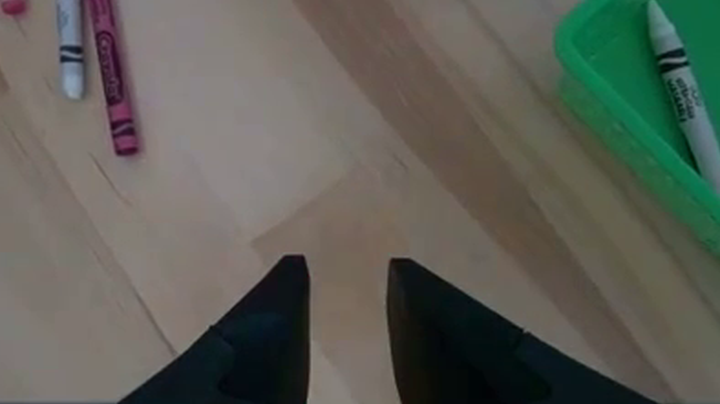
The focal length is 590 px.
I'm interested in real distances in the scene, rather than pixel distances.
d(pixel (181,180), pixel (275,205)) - 1.4 in
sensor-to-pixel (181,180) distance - 8.6 in
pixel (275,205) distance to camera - 8.6 in
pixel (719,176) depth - 8.1 in
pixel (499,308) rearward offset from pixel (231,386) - 6.1 in
